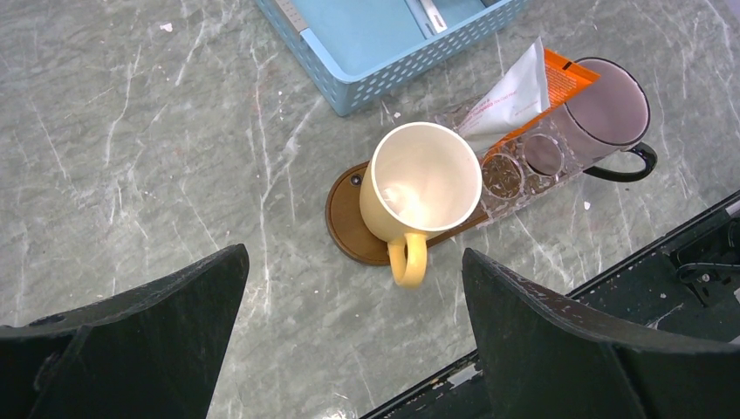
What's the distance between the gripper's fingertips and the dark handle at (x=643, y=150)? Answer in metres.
It's 0.321 m.
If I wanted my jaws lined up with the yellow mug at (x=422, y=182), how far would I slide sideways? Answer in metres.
It's 0.052 m right.
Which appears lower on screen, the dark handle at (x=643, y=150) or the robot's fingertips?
In the shot, the robot's fingertips appear lower than the dark handle at (x=643, y=150).
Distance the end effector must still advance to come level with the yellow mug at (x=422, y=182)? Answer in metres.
Still 0.151 m.
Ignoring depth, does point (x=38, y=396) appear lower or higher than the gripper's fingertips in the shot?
In the shot, point (x=38, y=396) appears lower than the gripper's fingertips.
